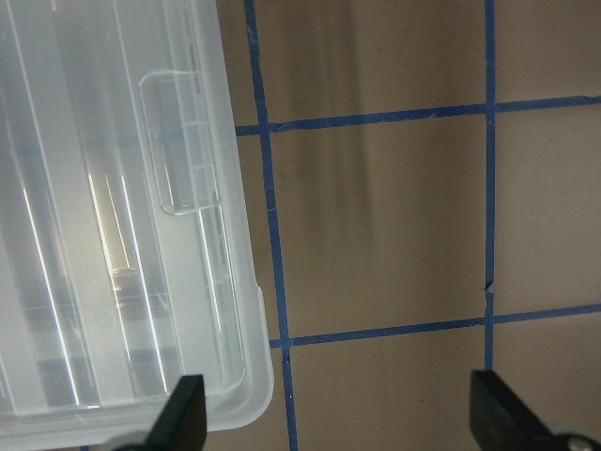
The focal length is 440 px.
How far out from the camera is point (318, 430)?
52.9 centimetres

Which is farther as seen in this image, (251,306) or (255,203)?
(255,203)

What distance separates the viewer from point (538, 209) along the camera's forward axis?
485 mm

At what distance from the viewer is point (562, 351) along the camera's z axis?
525 mm

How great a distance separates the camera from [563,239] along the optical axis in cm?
49.4

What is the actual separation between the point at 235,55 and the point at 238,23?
30 mm

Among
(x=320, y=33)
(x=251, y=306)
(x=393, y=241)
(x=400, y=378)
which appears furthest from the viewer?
(x=400, y=378)

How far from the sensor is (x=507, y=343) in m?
0.518

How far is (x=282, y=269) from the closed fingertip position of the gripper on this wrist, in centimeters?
32.4

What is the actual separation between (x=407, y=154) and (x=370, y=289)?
0.155 m

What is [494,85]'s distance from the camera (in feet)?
1.490

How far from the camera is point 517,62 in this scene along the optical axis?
450 mm

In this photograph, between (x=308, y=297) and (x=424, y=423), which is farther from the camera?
(x=424, y=423)

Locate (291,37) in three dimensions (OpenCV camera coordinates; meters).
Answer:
(-0.011, -0.187, 0.433)

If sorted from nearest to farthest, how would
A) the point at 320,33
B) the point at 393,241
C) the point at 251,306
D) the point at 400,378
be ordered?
the point at 251,306
the point at 320,33
the point at 393,241
the point at 400,378

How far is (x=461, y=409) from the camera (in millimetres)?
534

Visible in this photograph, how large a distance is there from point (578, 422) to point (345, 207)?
413 millimetres

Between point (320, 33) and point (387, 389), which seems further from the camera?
point (387, 389)

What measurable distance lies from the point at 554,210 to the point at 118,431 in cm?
47.9

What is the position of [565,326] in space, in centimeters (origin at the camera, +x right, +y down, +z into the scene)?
(31.3, 12.0, 51.8)

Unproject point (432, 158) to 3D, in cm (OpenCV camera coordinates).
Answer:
(13.9, -7.2, 46.6)

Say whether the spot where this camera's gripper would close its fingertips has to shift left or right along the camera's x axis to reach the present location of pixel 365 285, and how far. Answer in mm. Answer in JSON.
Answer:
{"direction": "right", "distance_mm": 60}

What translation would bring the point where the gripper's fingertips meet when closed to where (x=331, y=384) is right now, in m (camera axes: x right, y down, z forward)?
(0.022, 0.130, 0.356)

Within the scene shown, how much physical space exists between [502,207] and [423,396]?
0.242 m

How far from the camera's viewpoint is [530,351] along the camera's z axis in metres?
0.522

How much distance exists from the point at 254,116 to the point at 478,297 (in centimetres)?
32.2

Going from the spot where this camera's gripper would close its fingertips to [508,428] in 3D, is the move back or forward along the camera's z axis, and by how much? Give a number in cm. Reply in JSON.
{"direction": "back", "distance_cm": 4.2}
